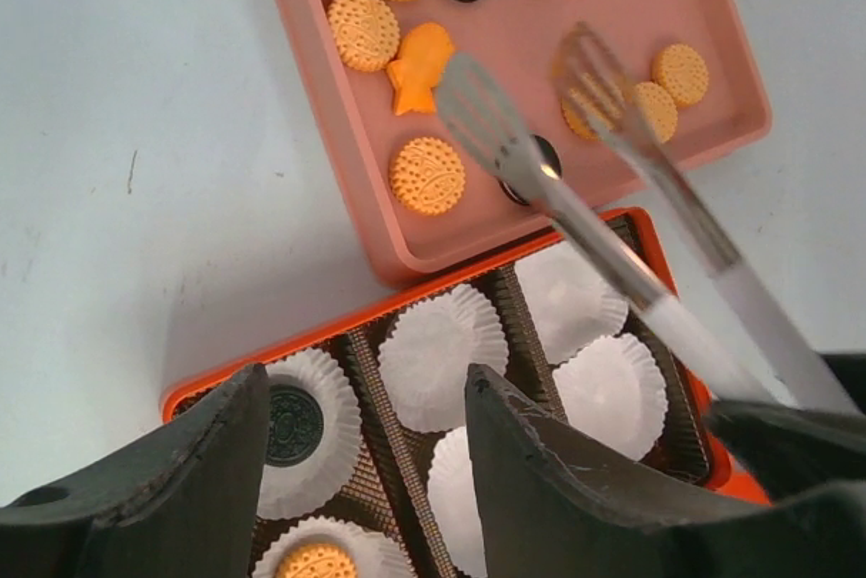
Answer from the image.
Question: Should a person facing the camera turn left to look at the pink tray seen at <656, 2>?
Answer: yes

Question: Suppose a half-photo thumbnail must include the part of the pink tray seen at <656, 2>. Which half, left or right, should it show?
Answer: right

